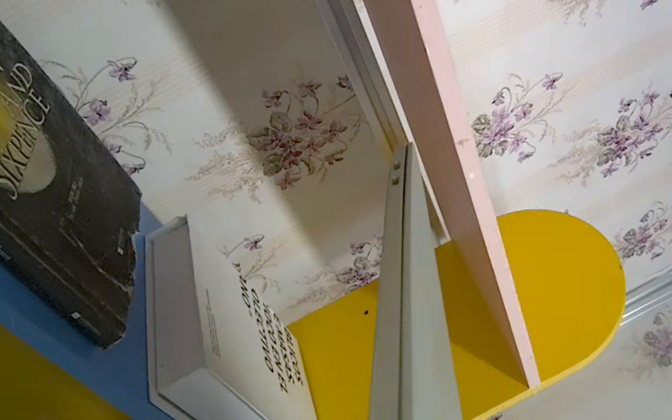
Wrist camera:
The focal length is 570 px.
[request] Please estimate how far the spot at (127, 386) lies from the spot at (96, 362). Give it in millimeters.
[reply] Approximately 29 mm.
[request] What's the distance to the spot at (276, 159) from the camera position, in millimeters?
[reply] Its depth is about 628 mm.
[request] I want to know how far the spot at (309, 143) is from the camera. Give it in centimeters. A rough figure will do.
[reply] Depth: 63 cm.
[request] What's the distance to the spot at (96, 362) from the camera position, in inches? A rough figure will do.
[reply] Roughly 15 in from the viewpoint.
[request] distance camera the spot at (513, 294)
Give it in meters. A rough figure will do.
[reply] Around 0.45 m.
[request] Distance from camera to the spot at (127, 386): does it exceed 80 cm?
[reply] no
